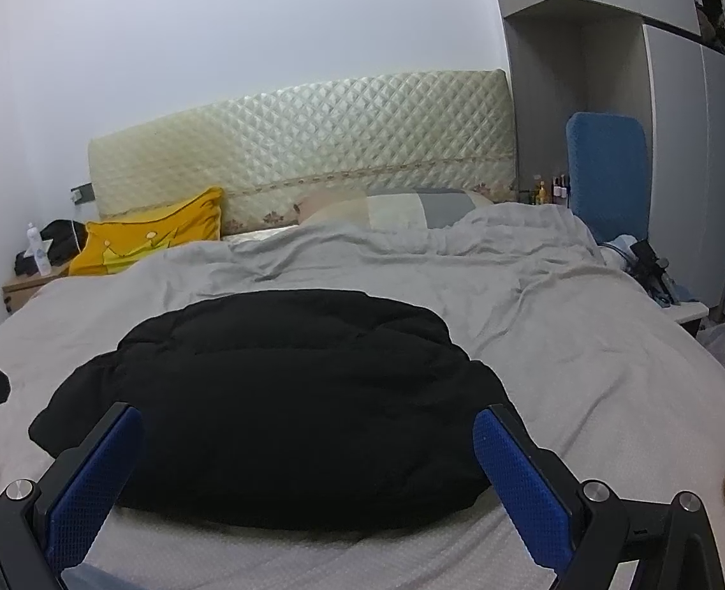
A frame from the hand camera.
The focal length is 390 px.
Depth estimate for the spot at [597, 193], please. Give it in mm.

1045

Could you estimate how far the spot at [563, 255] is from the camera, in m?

0.875

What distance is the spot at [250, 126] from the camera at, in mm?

1312

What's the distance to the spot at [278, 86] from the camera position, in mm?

1311

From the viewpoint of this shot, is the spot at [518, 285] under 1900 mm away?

yep

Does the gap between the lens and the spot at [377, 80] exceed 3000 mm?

nope

